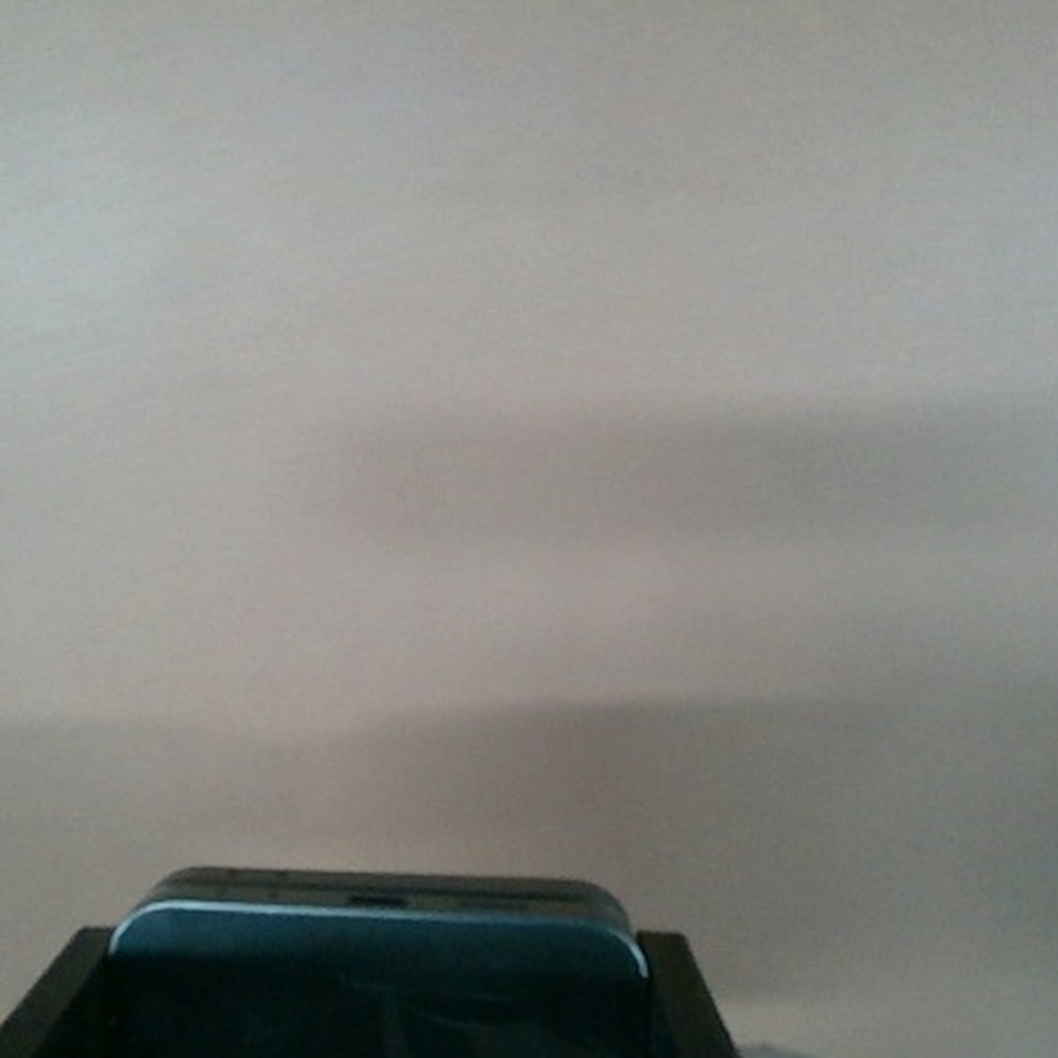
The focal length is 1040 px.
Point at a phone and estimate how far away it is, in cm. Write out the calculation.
Pixel: (363, 1053)
Edges: (116, 1051), (645, 1051)
Span in pixels = 645 - 116 = 529 px
True span ~ 6.9 cm
Distance = focal length * true span / span in pixels = 1040 * 6.9 / 529 = 13.6 cm
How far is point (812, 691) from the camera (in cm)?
27.5
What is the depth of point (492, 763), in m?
0.280
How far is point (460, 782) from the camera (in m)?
0.282
